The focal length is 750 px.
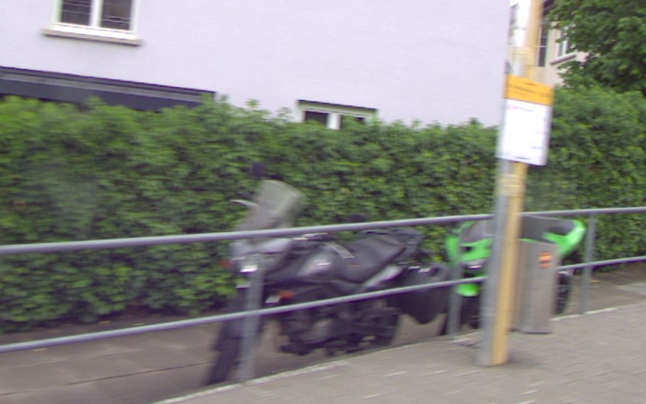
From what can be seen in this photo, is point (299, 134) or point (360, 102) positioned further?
point (360, 102)

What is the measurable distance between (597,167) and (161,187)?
22.7ft

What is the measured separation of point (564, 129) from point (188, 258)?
5768mm

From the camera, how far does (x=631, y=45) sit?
1653cm

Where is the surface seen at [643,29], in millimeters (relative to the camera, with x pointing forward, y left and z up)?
(16283, -6310, 3360)

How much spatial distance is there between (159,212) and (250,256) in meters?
2.71

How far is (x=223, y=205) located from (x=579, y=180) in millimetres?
5870

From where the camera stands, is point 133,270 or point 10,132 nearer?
point 10,132

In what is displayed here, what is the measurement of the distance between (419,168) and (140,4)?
3.92 m

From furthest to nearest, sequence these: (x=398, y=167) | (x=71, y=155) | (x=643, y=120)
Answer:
1. (x=643, y=120)
2. (x=398, y=167)
3. (x=71, y=155)

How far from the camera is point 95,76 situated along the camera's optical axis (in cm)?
900

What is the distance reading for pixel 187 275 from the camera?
6.95m

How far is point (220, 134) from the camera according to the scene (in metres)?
7.03

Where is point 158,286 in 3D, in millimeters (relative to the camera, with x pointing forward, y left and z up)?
(6793, 1532, -750)

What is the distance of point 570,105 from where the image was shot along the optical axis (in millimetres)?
10496

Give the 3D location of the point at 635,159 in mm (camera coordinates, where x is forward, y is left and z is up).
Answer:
(12040, -4506, 635)

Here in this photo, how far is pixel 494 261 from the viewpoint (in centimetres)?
500

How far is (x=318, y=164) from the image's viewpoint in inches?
306

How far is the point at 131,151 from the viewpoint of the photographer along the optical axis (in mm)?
6427

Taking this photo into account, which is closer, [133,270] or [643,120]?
[133,270]

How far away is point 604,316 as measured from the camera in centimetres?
651

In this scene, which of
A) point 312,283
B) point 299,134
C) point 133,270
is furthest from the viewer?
point 299,134

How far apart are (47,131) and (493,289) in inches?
141
